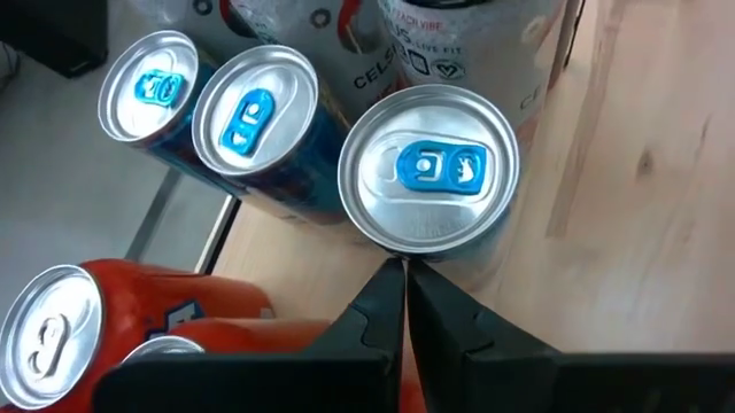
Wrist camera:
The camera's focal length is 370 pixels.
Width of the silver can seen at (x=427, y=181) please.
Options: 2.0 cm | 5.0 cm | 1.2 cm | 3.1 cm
5.0 cm

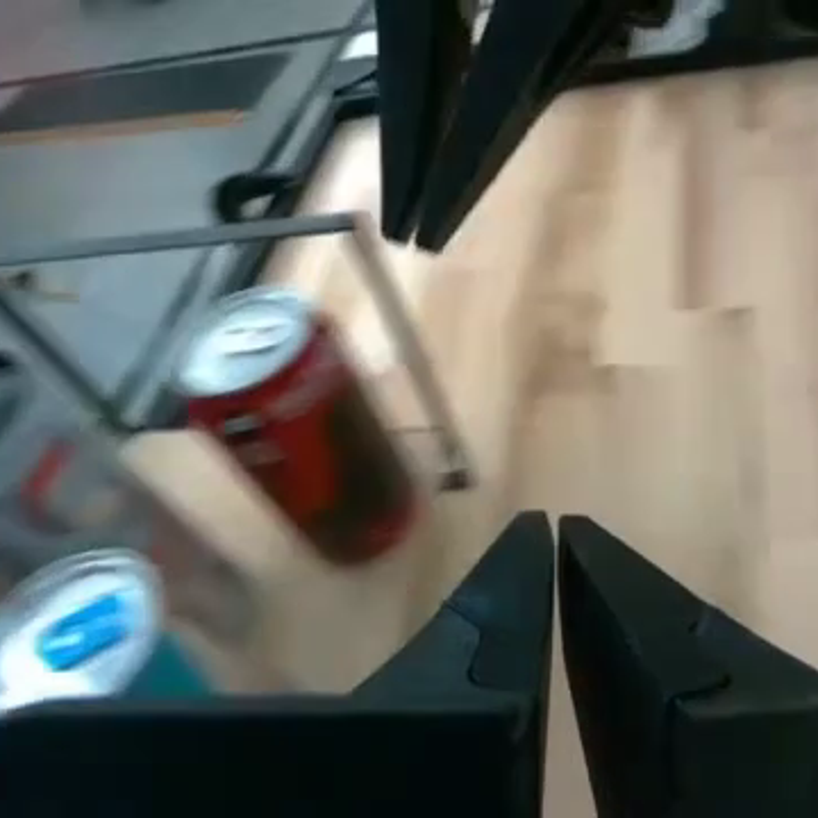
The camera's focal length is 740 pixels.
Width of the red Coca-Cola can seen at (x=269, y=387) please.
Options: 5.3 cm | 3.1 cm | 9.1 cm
5.3 cm

